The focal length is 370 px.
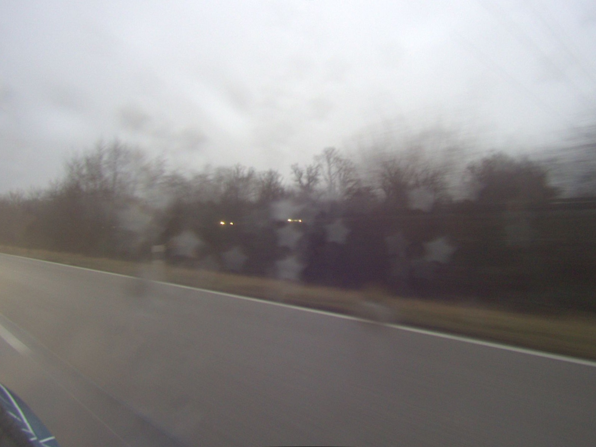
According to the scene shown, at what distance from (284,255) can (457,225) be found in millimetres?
6692

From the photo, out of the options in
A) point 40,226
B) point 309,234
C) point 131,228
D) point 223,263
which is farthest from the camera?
point 40,226

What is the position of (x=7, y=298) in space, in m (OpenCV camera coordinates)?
(-6.42, 1.61, 8.49)

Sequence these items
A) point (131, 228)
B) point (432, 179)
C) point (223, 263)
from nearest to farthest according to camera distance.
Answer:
point (432, 179), point (223, 263), point (131, 228)

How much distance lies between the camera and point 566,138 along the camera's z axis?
9809mm

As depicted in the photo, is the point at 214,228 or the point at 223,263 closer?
the point at 223,263

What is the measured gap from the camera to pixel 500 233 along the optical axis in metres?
9.47

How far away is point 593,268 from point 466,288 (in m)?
2.65

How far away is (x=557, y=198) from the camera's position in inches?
345

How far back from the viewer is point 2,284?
10743 millimetres

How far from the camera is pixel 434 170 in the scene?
38.8 feet

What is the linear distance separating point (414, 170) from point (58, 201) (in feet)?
107

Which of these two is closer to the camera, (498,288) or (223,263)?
(498,288)

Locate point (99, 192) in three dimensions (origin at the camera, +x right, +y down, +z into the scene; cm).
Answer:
(-1444, -218, 2763)

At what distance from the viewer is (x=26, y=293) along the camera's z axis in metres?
9.01

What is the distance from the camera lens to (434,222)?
34.1ft

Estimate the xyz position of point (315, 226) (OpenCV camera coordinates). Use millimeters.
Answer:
(688, 99, 14126)

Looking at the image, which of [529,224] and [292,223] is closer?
[529,224]

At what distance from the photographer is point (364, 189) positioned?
14.6m

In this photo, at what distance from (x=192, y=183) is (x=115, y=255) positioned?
9.96m

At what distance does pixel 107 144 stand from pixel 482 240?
3114 cm

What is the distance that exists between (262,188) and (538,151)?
11.7 metres

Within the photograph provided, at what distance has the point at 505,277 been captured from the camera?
923cm
